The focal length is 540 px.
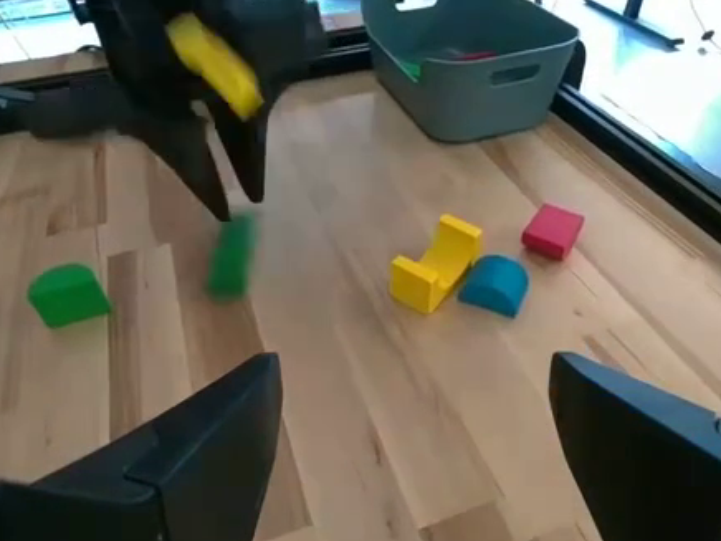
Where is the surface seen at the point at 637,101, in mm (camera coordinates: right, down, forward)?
(1173, -713, 2262)

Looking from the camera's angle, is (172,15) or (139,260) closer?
(172,15)

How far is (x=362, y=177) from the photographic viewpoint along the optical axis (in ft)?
1.45

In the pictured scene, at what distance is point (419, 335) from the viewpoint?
321 millimetres

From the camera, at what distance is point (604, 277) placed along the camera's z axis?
0.35 m

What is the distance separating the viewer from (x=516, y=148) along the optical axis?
0.47 meters

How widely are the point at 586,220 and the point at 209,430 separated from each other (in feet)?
1.23

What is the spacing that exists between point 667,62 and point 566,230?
8.928ft

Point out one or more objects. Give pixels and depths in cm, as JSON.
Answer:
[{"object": "blue block", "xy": [496, 285], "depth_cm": 32.1}, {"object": "yellow arch", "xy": [435, 267], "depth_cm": 34.6}]

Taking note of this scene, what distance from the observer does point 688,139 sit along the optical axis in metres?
2.04

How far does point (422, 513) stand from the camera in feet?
0.80

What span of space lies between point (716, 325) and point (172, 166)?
34.4 cm

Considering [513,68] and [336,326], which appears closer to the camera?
[336,326]

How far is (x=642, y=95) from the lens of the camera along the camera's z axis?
2309mm

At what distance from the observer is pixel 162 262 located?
0.38 meters

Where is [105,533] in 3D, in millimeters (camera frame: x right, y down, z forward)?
(-23, 24, 49)

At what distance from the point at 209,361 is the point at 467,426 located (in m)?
0.15

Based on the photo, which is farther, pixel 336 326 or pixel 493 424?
pixel 336 326
